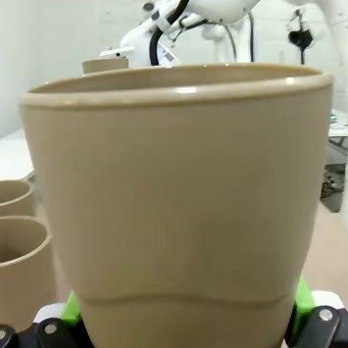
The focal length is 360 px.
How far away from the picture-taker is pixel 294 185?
0.067m

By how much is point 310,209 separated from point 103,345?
65 mm

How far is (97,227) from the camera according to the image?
67mm

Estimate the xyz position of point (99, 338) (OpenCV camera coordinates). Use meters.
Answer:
(-0.020, 0.045, 0.089)

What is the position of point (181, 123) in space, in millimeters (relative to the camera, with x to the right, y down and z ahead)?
(1, -8, 55)

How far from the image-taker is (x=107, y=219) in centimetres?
6.6

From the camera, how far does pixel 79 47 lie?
321.5 cm

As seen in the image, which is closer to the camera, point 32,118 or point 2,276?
point 32,118

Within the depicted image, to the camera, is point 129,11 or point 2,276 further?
point 129,11

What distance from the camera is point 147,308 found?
7.5cm

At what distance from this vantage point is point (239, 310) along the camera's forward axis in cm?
7.8

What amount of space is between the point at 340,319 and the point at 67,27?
3555mm

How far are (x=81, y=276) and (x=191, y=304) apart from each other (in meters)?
0.026

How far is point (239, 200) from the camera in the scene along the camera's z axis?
63 mm

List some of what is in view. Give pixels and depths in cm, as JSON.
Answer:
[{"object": "standing brown cups", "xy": [0, 265], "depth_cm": 21.4}]

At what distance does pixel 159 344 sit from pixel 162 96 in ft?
0.197

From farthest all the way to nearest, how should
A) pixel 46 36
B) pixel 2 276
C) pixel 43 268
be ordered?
pixel 46 36
pixel 43 268
pixel 2 276

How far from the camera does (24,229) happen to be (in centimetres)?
28.5
